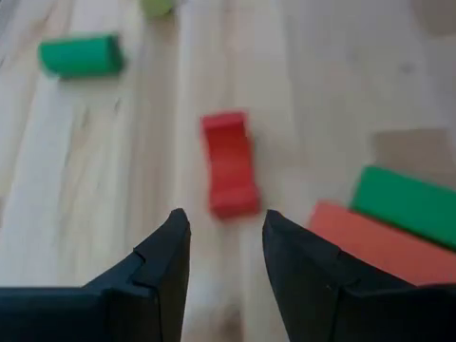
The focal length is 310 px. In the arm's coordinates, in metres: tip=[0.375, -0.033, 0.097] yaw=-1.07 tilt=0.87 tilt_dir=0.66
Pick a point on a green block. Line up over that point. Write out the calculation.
Green block: pixel (416, 205)
Spot straight below the gripper: (241, 274)
Error right in the image ≈ 0.098 m
Error up in the image ≈ 0.029 m
Image right, in the arm's axes = (cos(yaw), sin(yaw)) = (cos(-1.07), sin(-1.07)) = (0.480, -0.877)
Image up, in the arm's axes = (-sin(yaw), cos(yaw)) = (0.877, 0.480)
Move = error right × image right + error up × image up = 0.098 × (0.480, -0.877) + 0.029 × (0.877, 0.480) = (0.072, -0.072) m
Target = tip + move = (0.375, -0.033) + (0.072, -0.072) = (0.447, -0.105) m
Length of the move = √(0.072² + (-0.072)²) = 0.102 m
Lined up before moving (within 0.02 m)? 0.102 ≥ 0.02, so no
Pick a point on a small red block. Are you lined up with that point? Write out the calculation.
Small red block: pixel (235, 193)
Spot straight below the gripper: (241, 274)
Error right in the image ≈ 0.001 m
Error up in the image ≈ 0.037 m
Image right, in the arm's axes = (cos(yaw), sin(yaw)) = (cos(-1.07), sin(-1.07)) = (0.480, -0.877)
Image up, in the arm's axes = (-sin(yaw), cos(yaw)) = (0.877, 0.480)
Move = error right × image right + error up × image up = 0.001 × (0.480, -0.877) + 0.037 × (0.877, 0.480) = (0.033, 0.017) m
Target = tip + move = (0.375, -0.033) + (0.033, 0.017) = (0.408, -0.016) m
Length of the move = √(0.033² + 0.017²) = 0.037 m
Lined up (within 0.02 m)? 0.037 ≥ 0.02, so no
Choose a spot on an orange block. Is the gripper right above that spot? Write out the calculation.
Orange block: pixel (390, 250)
Spot straight below the gripper: (241, 274)
Error right in the image ≈ 0.079 m
Error up in the image ≈ 0.006 m
Image right, in the arm's axes = (cos(yaw), sin(yaw)) = (cos(-1.07), sin(-1.07)) = (0.480, -0.877)
Image up, in the arm's axes = (-sin(yaw), cos(yaw)) = (0.877, 0.480)
Move = error right × image right + error up × image up = 0.079 × (0.480, -0.877) + 0.006 × (0.877, 0.480) = (0.043, -0.066) m
Target = tip + move = (0.375, -0.033) + (0.043, -0.066) = (0.418, -0.099) m
Length of the move = √(0.043² + (-0.066)²) = 0.079 m
Lined up (within 0.02 m)? 0.079 ≥ 0.02, so no
